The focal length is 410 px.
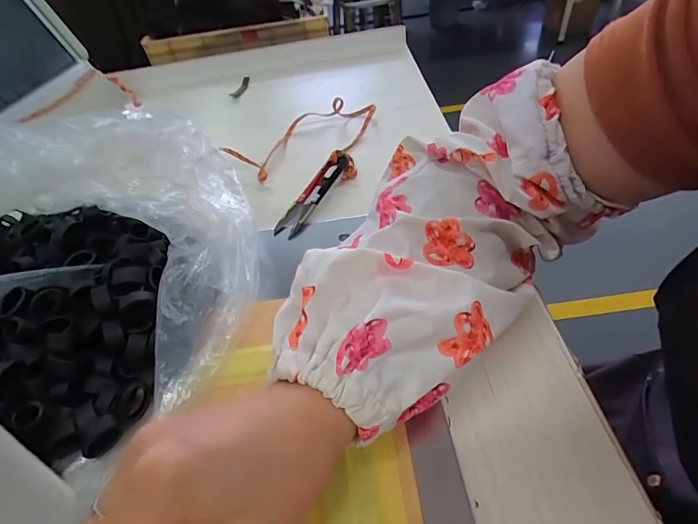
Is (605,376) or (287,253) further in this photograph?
(605,376)

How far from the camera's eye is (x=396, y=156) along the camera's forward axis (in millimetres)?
283

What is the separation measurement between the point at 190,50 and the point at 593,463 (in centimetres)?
210.1

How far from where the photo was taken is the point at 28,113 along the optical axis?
17.32 inches

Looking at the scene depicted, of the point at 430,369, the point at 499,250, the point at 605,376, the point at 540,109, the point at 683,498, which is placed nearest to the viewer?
the point at 430,369

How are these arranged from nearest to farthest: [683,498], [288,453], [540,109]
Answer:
[288,453], [540,109], [683,498]

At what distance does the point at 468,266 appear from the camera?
223mm

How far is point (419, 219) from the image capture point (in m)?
0.22

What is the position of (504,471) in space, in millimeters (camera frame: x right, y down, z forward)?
(74, 100, 198)

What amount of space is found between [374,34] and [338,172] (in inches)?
10.66

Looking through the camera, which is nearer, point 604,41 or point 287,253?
point 604,41

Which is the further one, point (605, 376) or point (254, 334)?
point (605, 376)

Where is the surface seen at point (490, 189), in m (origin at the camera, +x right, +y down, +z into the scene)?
(0.080, -0.041, 0.235)

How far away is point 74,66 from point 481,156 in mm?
487

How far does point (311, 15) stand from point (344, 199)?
169.9cm

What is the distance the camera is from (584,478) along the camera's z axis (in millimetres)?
191

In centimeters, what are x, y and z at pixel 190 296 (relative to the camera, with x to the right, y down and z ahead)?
(-9.6, 2.1, 25.0)

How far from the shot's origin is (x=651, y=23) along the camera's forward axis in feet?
0.60

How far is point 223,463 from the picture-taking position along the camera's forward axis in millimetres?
148

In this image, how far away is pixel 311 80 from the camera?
525mm

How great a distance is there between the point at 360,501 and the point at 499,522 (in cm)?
6.2

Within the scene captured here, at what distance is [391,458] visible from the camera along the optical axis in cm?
20.2
